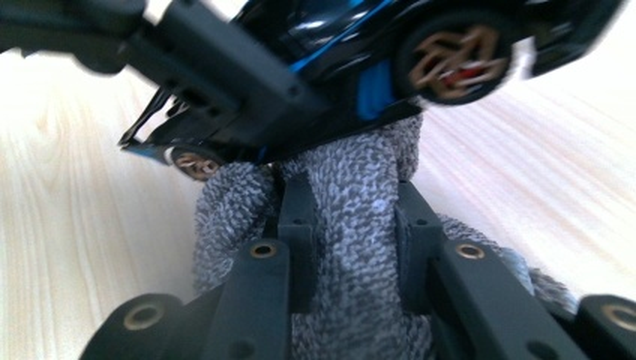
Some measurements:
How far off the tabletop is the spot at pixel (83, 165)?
roughly 0.0 cm

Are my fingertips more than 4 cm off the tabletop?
yes

